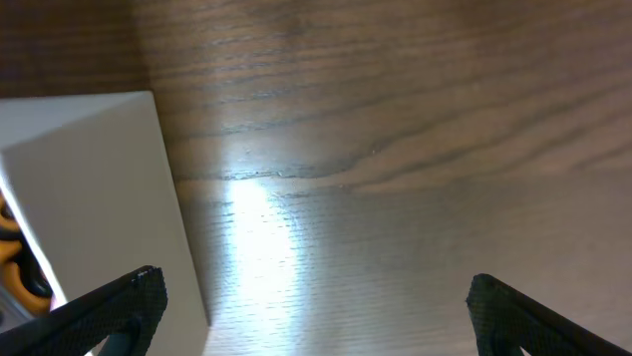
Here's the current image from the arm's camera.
Query: Estimate how far from the lens the point at [55, 247] is. Use meters. Roughly is fine. Format: JSON
Result: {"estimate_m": 0.11}
Query: From where the camera stands, is the point at [514, 264] or the point at [44, 199] closer? Format: JSON
Result: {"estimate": "point at [44, 199]"}
Query: How far would I have to move to get from the point at [55, 247] to the point at [514, 264] in a straight line in meters? Roughly is fine. Format: JSON
Result: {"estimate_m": 0.27}
Query: Can you tell how far the point at [281, 262] is from the camera in meters? Roughly is fine. Format: JSON
Result: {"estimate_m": 0.23}
Query: I'd like to know the distance between the point at [282, 61] and the point at [44, 199]. Use meters. Roughly is fine. Format: JSON
Result: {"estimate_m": 0.12}
Query: the depth at the point at [493, 77] in meters? Roughly is fine. Format: JSON
Result: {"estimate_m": 0.19}
